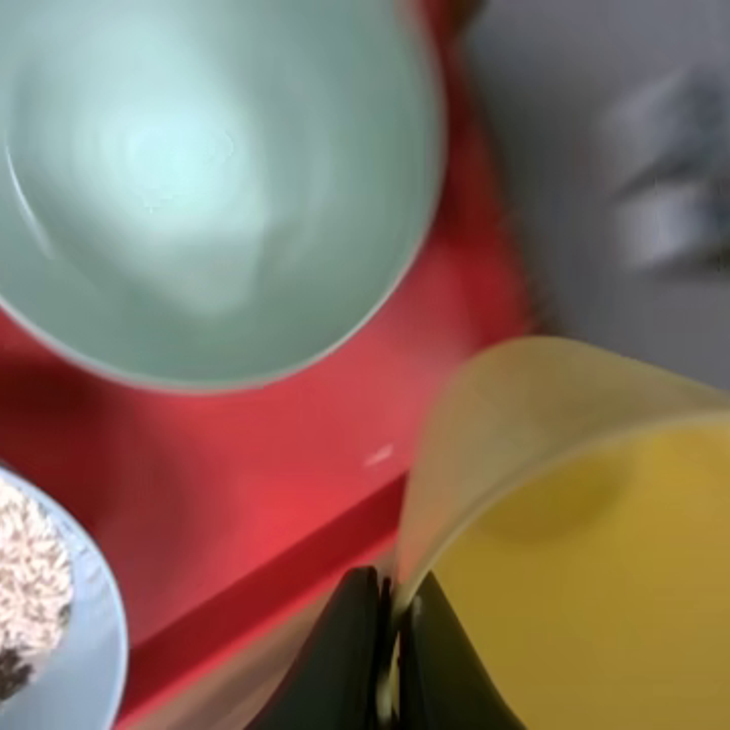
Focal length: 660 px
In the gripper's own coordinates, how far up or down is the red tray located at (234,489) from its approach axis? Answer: Down 0.060 m.
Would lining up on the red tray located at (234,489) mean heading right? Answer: No.
